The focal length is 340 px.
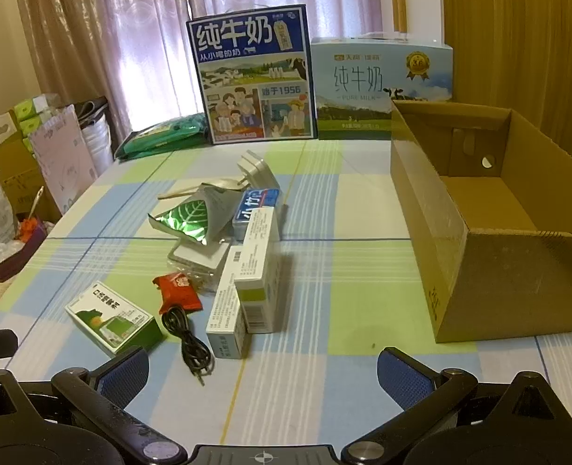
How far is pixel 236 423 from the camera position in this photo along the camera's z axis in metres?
0.252

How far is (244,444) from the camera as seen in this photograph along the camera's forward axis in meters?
0.236

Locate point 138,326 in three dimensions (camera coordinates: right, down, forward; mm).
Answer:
(-140, 88, 305)

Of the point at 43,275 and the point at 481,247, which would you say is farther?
the point at 43,275

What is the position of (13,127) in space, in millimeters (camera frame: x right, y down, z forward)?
(-1233, -525, 1208)

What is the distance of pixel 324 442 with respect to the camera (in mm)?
233

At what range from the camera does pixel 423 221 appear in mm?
354

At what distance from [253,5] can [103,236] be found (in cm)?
132.5

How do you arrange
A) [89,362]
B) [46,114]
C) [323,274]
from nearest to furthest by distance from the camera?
[89,362], [323,274], [46,114]

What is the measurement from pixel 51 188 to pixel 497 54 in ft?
4.798

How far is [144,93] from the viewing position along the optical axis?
61.80 inches

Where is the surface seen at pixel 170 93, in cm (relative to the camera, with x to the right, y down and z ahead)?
(-55.4, -69.4, 157.1)

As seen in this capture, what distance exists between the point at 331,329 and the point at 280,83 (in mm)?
490

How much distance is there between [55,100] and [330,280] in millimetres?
1542

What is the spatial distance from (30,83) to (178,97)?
3.221 feet

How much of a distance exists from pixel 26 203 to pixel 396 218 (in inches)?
50.56

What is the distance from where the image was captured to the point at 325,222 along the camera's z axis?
1.544ft

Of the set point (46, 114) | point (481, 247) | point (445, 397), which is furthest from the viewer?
point (46, 114)

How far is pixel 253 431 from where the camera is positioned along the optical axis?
0.245 m

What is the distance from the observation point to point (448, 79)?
576 millimetres

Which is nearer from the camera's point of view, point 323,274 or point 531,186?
point 323,274

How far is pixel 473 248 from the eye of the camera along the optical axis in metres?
0.232

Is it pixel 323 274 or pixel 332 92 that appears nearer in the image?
pixel 323 274
